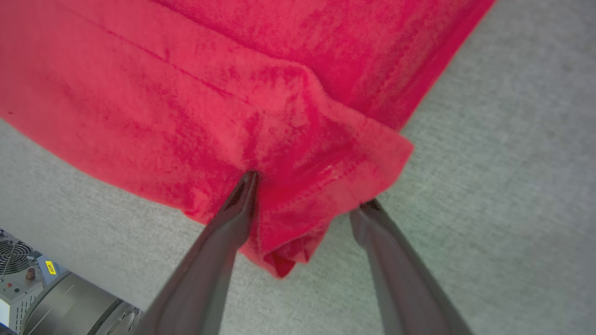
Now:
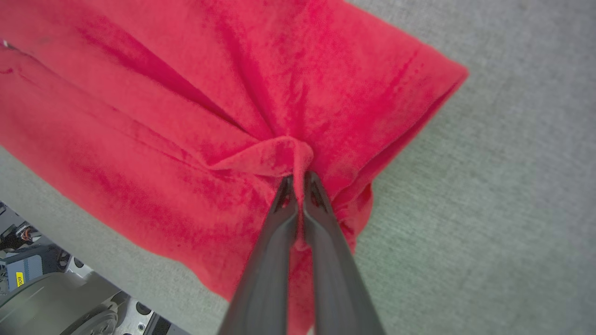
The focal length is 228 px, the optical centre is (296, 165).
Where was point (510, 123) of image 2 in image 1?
[521, 200]
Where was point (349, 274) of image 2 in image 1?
on the gripper
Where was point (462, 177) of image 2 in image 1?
[461, 247]
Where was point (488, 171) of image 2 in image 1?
[489, 244]
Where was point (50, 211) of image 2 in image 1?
[75, 246]
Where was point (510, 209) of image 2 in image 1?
[505, 275]
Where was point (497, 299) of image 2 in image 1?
out of view
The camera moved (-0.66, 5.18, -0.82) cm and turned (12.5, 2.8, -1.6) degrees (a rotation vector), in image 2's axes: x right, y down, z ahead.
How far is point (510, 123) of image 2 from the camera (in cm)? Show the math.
Match in image 1: (521, 200)
Lens distortion: too large to triangulate
Depth by eye ≈ 9.1 cm
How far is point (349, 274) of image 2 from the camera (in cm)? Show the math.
Match in image 1: it moves with the camera, so can't triangulate
Depth by eye ≈ 5.8 cm
